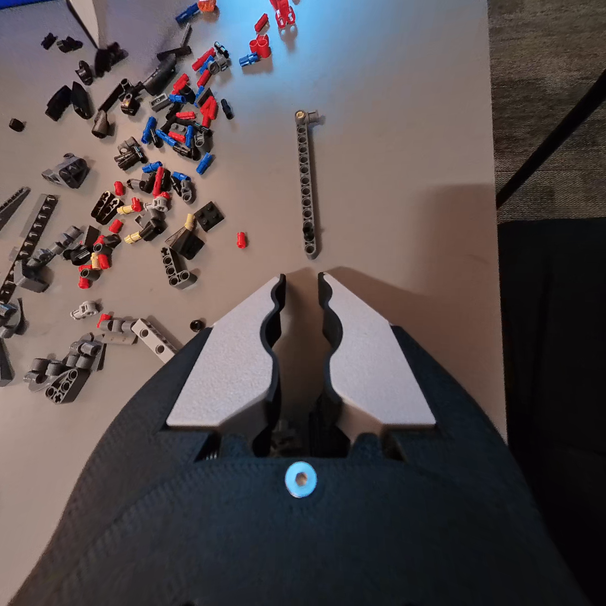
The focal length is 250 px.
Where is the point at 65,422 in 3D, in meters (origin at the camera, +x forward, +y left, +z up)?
(0.162, 0.151, -0.076)

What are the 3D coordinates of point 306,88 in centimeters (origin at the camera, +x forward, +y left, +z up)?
(19.0, -0.3, 16.0)

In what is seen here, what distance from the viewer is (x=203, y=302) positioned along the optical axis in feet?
0.54

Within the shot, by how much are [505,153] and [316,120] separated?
113.2 cm

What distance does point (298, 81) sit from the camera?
193 mm

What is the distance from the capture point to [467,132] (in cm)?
15.9

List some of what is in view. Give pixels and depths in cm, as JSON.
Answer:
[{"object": "long grey beam", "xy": [306, 183], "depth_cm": 16.7}, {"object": "grey table", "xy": [377, 98], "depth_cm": 17.7}, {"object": "dark cloth", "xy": [557, 360], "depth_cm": 21.6}]

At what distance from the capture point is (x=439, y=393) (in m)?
0.07

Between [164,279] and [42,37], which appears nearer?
[164,279]

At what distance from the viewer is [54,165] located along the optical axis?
0.721 feet

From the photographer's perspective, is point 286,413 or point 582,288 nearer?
point 286,413

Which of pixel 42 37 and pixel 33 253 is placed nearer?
pixel 33 253

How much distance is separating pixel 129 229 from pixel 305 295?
0.475ft

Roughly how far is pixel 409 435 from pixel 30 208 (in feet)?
1.04

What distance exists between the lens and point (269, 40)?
8.02 inches

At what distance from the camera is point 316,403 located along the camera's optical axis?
0.454ft

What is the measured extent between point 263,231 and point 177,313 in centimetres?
7.8

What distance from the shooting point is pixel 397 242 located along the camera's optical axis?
0.495 ft
